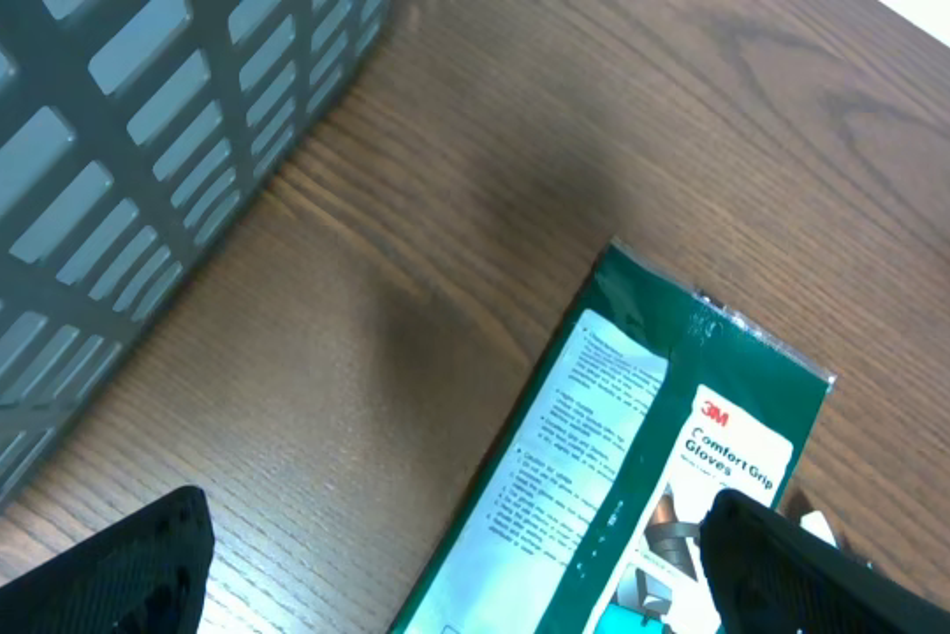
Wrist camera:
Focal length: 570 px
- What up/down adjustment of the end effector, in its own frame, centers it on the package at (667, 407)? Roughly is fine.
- 9 cm down
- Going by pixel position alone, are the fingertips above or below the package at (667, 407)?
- below
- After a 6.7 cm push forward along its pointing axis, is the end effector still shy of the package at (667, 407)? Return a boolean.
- true
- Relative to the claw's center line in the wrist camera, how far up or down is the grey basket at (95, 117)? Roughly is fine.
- 6 cm up
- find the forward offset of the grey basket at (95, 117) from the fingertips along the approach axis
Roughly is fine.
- 5 cm
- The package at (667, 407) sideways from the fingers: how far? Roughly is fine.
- 11 cm right
